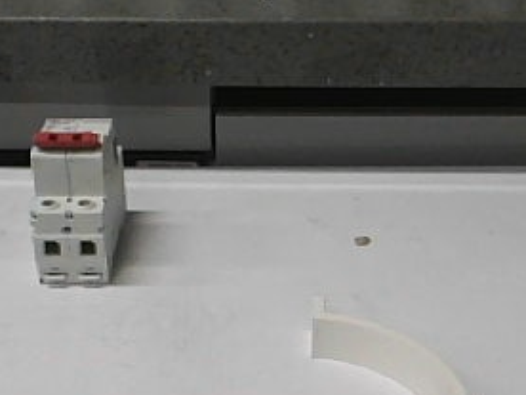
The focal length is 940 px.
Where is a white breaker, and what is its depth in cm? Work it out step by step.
Location: (77, 155)
Edges: (78, 119), (78, 283)
Size in the image = 283 − 119 = 164 px
True size ≈ 8.2 cm
Depth = focal length × true size / size in the image = 940 × 8.2 / 164 = 47.0 cm
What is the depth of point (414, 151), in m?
0.579
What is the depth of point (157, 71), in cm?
54.0
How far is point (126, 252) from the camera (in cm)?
49.9
